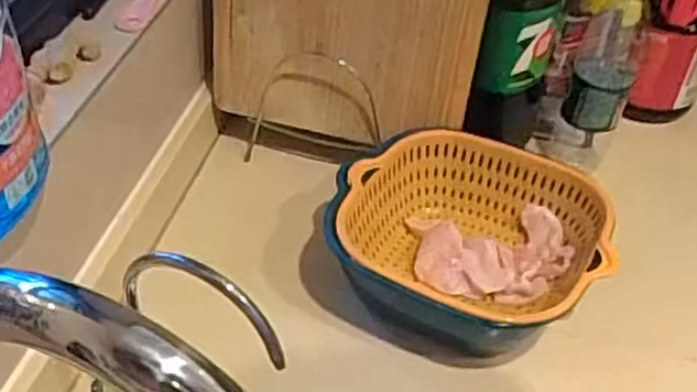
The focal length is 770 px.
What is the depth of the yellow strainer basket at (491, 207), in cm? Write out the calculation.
Opposite edges: (348, 183), (619, 268)
True size ~ 27.5 cm
Apparent size = sqrt((619 - 348)**2 + (268 - 183)**2) = 284 px
Depth = focal length * true size / apparent size = 770 * 27.5 / 284 = 74.6 cm
